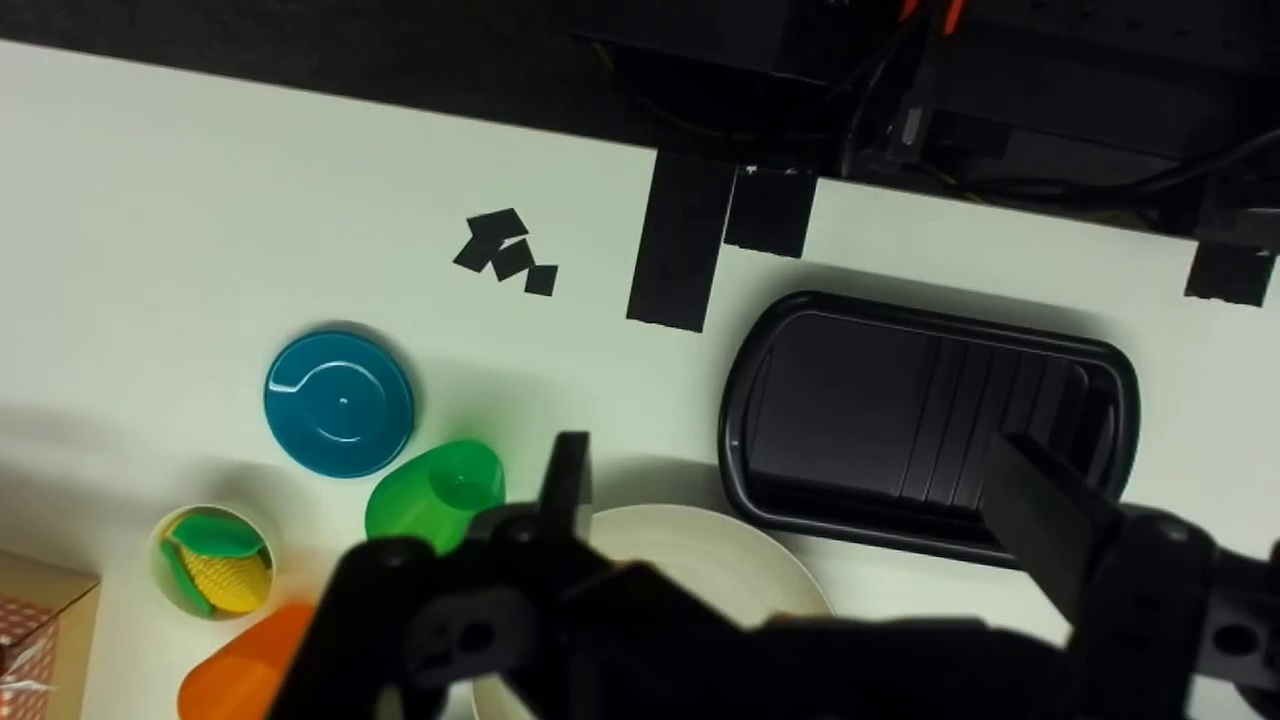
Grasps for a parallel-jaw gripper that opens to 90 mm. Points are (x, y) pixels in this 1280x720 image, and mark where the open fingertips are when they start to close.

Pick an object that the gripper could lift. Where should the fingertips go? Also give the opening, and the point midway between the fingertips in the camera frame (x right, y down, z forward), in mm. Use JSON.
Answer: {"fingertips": [[929, 402], [990, 288]], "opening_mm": 81, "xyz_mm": [201, -10, 468]}

